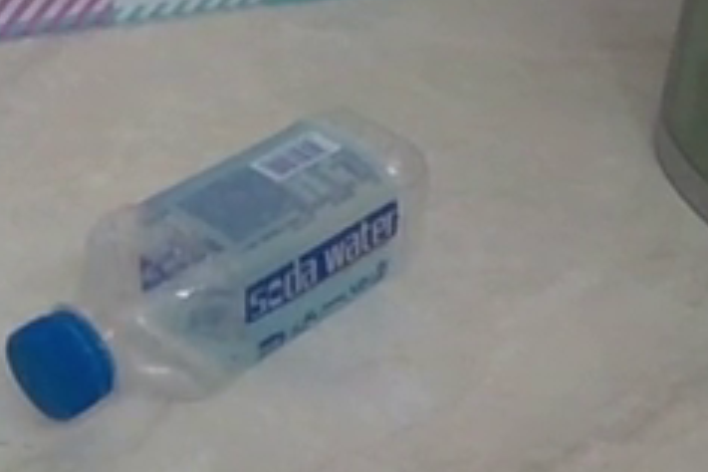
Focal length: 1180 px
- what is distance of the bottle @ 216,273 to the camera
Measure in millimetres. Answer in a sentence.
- From where the picture was taken, the bottle @ 216,273 is about 373 millimetres away.
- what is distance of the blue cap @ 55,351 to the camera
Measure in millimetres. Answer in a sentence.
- From where the picture was taken, the blue cap @ 55,351 is about 356 millimetres away.
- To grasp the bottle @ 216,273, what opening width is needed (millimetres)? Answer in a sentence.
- The bottle @ 216,273 is approximately 63 millimetres in width.
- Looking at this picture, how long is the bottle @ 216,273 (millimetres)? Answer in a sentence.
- The object referred to as the bottle @ 216,273 is roughly 162 millimetres long.
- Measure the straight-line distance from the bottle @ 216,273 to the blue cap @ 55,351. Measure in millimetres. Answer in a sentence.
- A string stretched from the bottle @ 216,273 to the blue cap @ 55,351 would measure 55 millimetres.
